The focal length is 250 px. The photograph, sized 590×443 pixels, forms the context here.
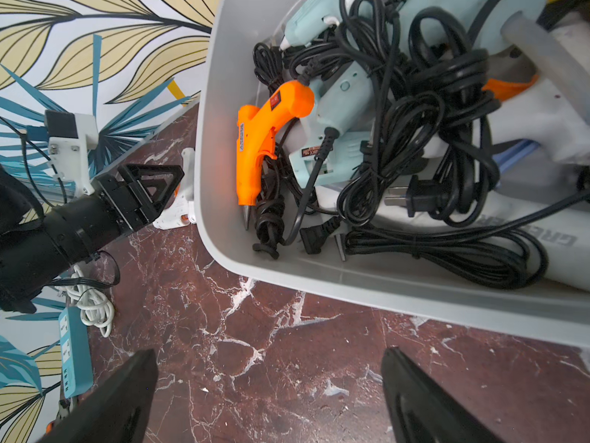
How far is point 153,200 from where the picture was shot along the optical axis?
278 millimetres

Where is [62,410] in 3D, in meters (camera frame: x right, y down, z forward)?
(-0.483, 0.367, 0.478)

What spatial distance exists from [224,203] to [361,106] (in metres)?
0.157

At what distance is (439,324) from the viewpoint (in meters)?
0.226

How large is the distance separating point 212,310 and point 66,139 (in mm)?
254

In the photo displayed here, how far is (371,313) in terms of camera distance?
9.86 inches

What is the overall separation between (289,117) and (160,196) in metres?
0.179

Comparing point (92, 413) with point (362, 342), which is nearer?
point (92, 413)

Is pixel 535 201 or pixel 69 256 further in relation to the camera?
pixel 69 256

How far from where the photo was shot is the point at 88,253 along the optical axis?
0.241m

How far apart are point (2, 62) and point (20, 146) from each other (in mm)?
218

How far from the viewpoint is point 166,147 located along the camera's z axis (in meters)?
0.440

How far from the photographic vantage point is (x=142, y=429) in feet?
0.269

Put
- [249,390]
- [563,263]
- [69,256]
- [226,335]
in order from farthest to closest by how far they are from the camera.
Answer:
[226,335] → [249,390] → [69,256] → [563,263]

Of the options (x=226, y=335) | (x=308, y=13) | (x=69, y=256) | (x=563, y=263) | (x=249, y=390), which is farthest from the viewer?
(x=226, y=335)

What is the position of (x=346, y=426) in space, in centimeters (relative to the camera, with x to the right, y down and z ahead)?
(4.6, 17.9, 24.7)

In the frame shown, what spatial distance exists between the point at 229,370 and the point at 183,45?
1.405 ft

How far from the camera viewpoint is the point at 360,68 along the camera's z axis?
8.11 inches

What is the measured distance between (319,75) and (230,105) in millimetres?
104

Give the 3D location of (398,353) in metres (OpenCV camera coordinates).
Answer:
(0.035, 0.042, 0.093)

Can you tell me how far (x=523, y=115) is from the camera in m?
0.179

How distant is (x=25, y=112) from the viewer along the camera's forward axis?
39.4 cm
